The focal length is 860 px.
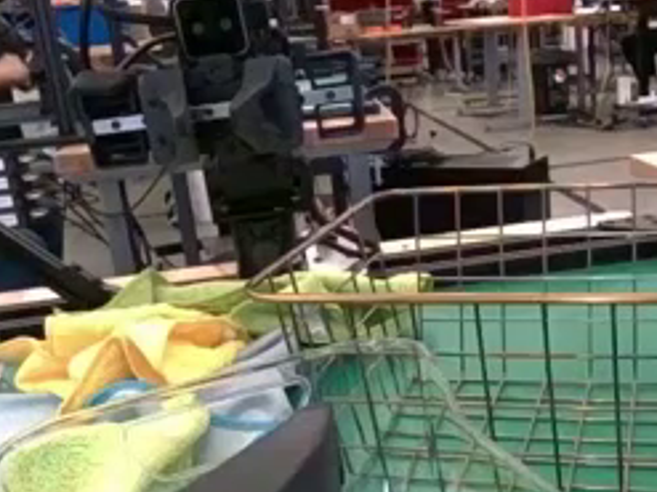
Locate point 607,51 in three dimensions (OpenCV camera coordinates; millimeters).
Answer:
(1718, -1192, 5238)

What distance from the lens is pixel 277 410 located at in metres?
0.525

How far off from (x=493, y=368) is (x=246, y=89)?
0.247m

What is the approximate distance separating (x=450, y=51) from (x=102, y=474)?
205.46 inches

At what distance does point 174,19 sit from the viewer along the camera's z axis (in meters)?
0.592

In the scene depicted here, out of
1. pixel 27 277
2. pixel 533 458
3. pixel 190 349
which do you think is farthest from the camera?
pixel 27 277

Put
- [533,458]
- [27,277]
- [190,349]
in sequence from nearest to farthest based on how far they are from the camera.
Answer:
[533,458]
[190,349]
[27,277]

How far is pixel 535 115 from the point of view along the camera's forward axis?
5.219 meters

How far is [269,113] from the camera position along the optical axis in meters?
0.566

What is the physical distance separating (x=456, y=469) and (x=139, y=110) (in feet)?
1.026

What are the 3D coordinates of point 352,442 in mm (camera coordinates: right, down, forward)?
(15, 118, 514)

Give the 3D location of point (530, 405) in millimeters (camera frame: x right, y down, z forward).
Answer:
(127, 100, 526)

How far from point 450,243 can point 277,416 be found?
37.6 cm

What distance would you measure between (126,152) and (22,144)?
164.3 centimetres

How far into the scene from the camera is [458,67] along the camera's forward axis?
5.349 metres

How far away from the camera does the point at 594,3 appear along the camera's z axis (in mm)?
5114

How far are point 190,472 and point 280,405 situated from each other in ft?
0.413

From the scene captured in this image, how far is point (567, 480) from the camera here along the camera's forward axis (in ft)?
1.439

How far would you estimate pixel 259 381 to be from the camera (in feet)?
1.776

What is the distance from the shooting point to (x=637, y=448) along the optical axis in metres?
0.458

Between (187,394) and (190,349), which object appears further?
(190,349)

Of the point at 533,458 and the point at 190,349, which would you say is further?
the point at 190,349

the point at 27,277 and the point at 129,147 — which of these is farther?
the point at 27,277
